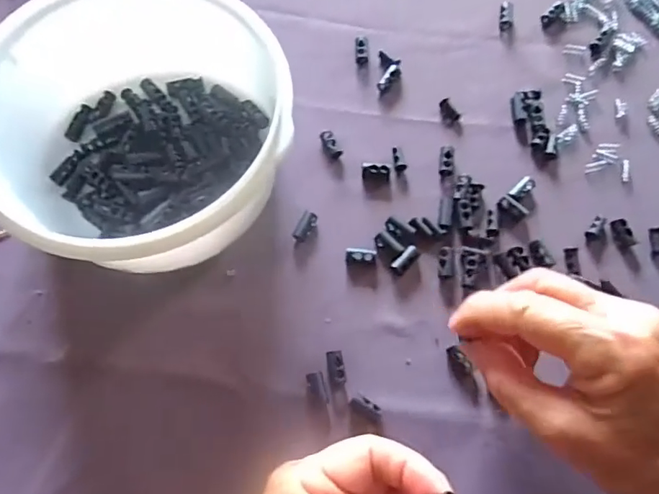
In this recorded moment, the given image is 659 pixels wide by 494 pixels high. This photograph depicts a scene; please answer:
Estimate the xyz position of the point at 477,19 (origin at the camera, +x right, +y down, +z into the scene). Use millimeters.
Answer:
(104, -161, 364)

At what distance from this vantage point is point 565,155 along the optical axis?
335 mm

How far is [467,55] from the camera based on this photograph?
35.6 centimetres

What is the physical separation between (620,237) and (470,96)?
128 mm

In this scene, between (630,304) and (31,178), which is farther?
(31,178)

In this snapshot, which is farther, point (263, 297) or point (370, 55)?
point (370, 55)

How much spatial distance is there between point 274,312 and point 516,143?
190mm

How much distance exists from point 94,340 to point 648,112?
0.377 m

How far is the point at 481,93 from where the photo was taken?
0.346 m

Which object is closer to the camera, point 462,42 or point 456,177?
point 456,177

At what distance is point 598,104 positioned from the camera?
0.345 meters

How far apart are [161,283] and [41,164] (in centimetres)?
10.3

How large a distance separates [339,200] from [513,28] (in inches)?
7.14

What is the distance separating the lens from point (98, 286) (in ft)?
0.964

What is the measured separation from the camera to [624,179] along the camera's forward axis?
1.083ft

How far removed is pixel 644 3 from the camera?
369mm

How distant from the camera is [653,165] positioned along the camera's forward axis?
33.4 cm

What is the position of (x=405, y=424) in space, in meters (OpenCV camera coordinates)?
(0.041, 0.097, 0.280)

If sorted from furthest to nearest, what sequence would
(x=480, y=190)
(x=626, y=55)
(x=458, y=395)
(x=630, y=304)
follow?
(x=626, y=55) → (x=480, y=190) → (x=458, y=395) → (x=630, y=304)

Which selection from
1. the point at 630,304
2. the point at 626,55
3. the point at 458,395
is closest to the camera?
the point at 630,304

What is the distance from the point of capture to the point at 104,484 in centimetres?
26.1

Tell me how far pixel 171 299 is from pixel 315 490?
0.438ft

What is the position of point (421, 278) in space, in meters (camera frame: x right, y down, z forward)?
(0.055, 0.019, 0.306)
